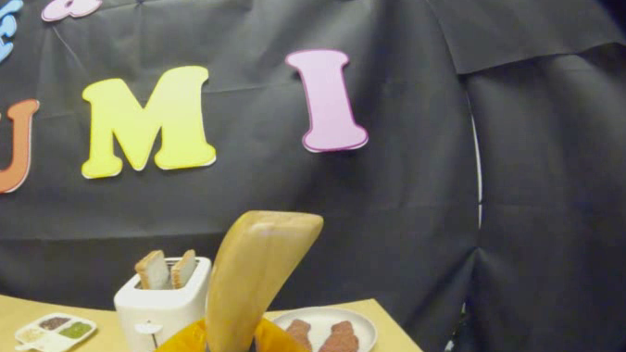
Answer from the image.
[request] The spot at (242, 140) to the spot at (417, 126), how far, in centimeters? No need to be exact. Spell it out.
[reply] forty-nine centimetres
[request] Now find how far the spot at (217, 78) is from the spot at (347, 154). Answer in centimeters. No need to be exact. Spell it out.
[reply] forty centimetres
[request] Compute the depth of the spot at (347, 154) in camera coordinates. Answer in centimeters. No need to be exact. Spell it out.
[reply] seventy-seven centimetres
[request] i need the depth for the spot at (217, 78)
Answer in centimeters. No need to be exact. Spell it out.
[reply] seventy-two centimetres
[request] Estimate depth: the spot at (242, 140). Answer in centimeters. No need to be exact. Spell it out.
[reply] seventy-one centimetres
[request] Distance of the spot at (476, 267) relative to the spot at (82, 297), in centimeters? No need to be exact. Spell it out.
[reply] one hundred eighteen centimetres
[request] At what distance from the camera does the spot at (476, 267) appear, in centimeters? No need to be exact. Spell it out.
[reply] eighty-two centimetres
